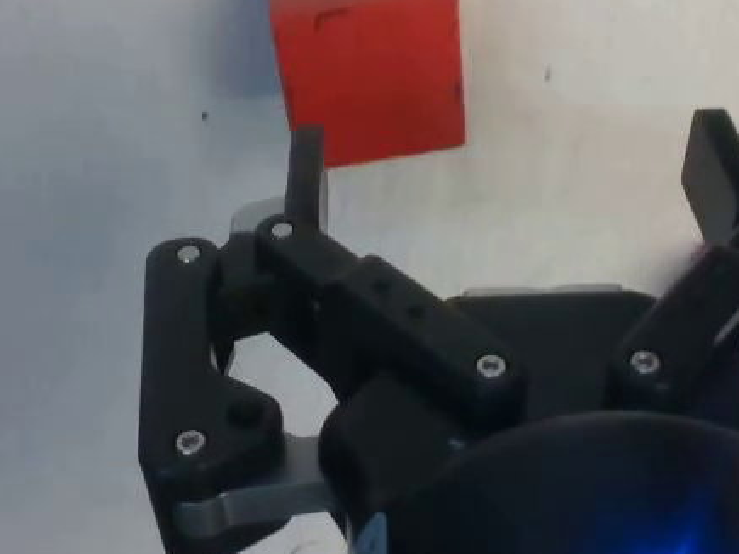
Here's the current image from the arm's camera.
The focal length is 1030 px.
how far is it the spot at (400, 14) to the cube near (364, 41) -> About 1.2 cm apart.
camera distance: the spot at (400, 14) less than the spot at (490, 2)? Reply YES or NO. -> YES
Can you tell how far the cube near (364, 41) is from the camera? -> 26.9 cm.
